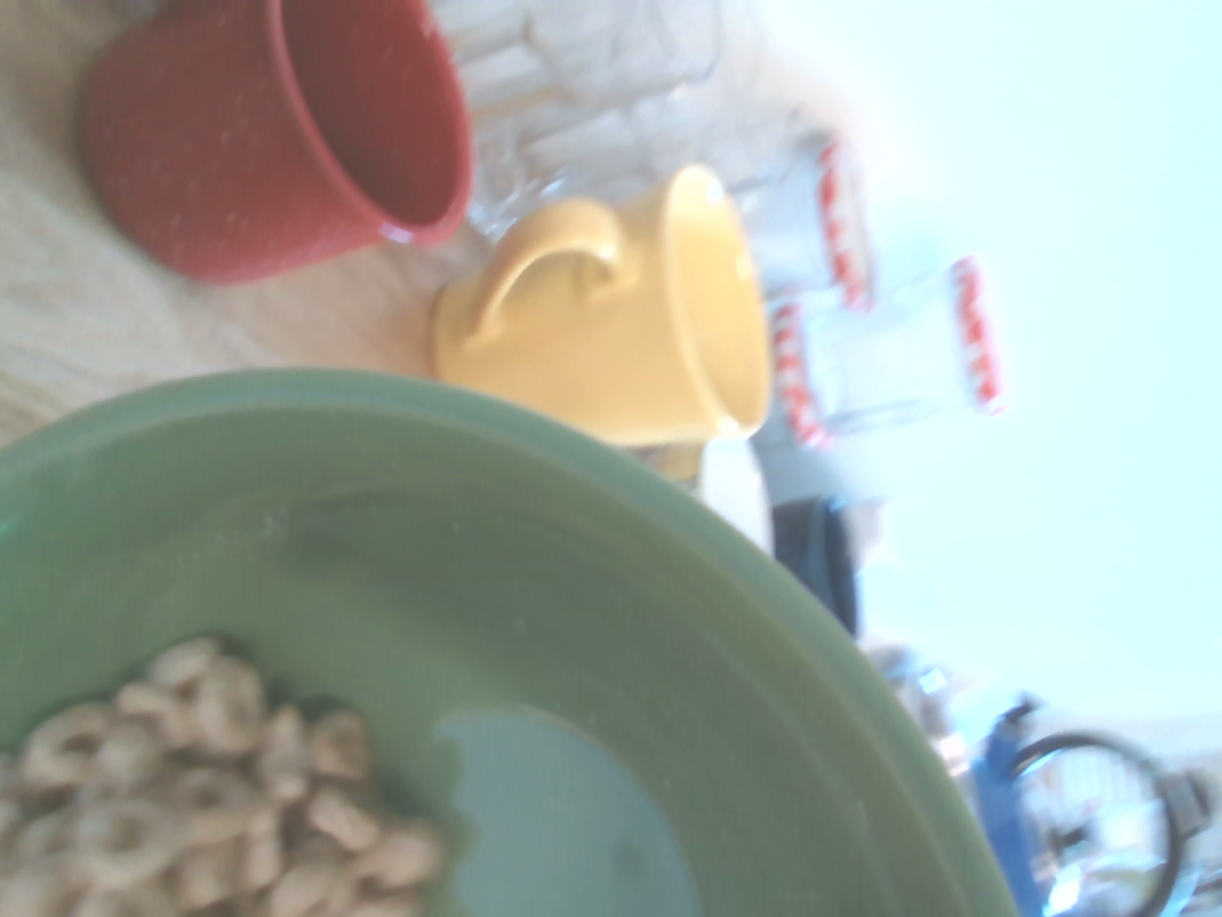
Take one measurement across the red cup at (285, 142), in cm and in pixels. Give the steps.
True size ≈ 11.0 cm
Opposite edges: (81, 142), (470, 142)
Size in the image = 470 − 81 = 389 px
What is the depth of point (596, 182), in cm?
52.6
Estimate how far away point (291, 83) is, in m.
0.29
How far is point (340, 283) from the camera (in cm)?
40.5
